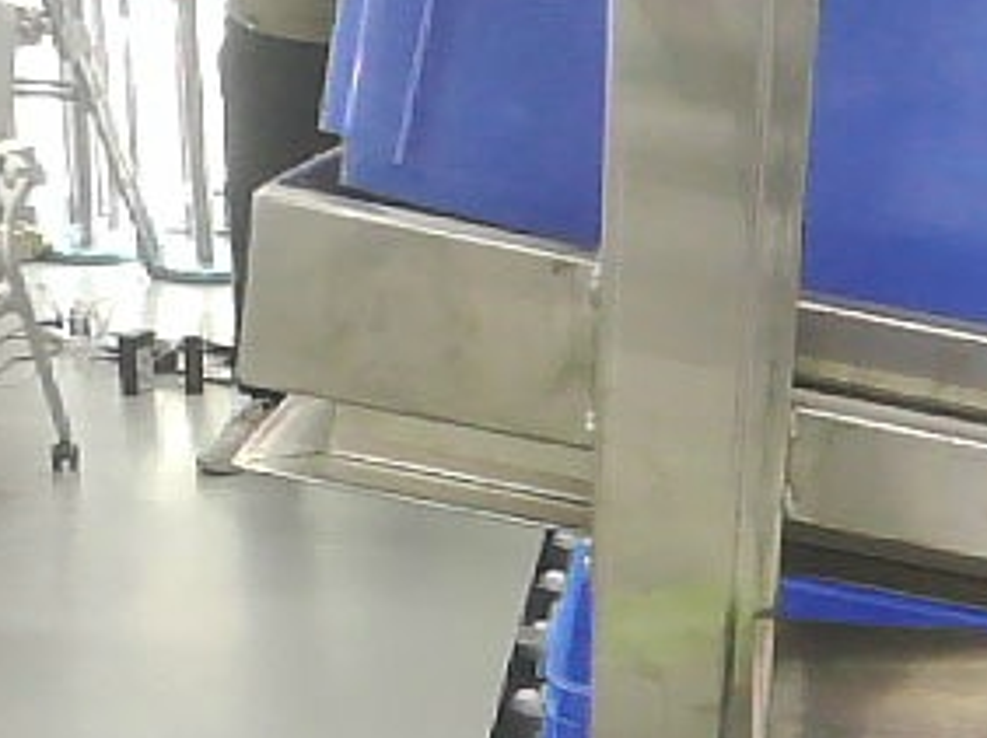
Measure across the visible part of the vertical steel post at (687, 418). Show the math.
True size ≈ 6.0 cm
Edges: (597, 415), (786, 423)
Size in the image = √((786 - 597)² + (423 - 415)²) = 189 px
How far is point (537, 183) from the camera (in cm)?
63.1
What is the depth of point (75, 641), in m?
2.260
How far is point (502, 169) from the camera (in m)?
0.630
